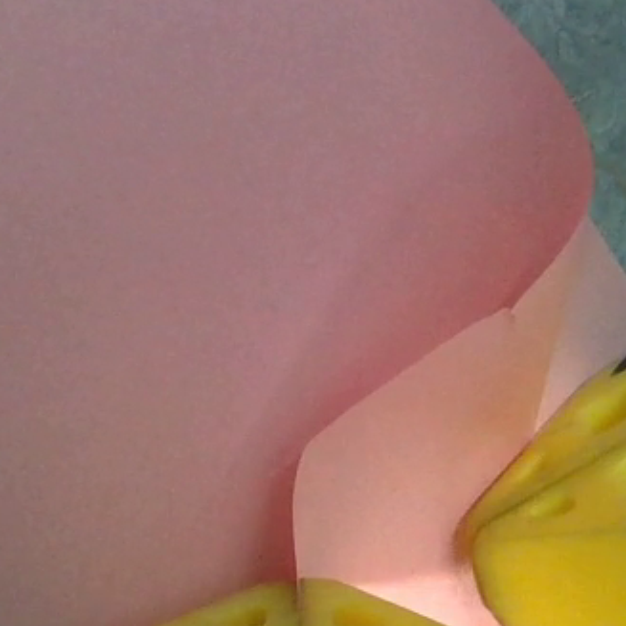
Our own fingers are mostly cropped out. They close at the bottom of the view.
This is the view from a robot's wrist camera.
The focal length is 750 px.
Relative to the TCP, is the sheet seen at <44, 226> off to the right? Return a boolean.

false

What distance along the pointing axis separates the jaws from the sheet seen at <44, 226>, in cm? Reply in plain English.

The along-axis distance from the fingertips to the sheet seen at <44, 226> works out to 0.8cm.

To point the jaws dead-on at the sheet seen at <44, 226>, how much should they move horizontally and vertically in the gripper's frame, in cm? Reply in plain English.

In the gripper frame, pointing the fingers straight at the sheet seen at <44, 226> calls for a shift of 2.7cm left and 4.8cm up.

